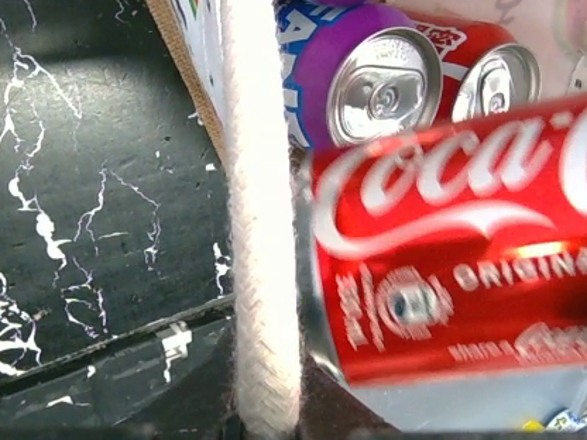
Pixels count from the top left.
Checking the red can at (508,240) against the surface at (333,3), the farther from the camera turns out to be the surface at (333,3).
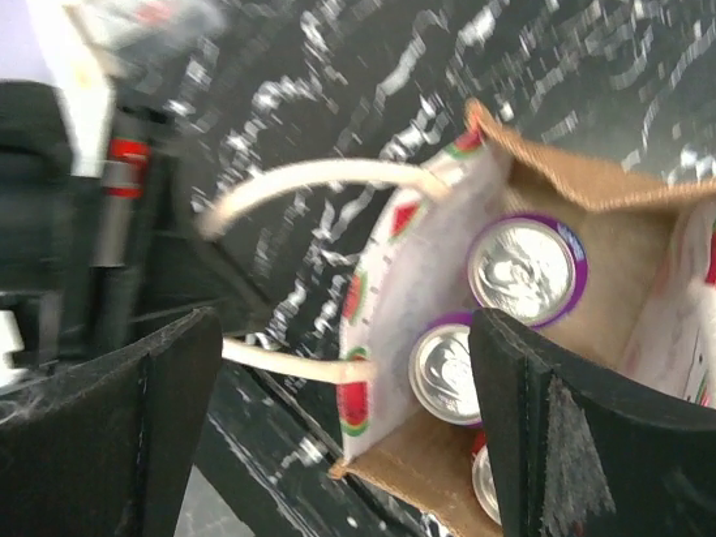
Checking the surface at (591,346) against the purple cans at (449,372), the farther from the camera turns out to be the surface at (591,346).
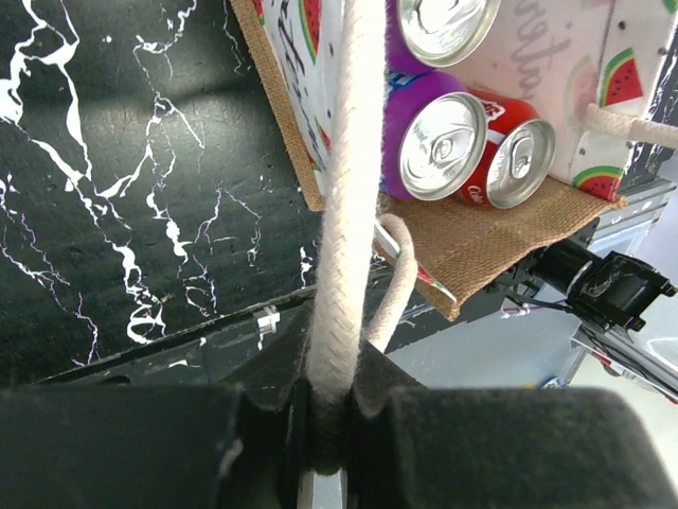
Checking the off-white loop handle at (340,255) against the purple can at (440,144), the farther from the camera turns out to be the purple can.
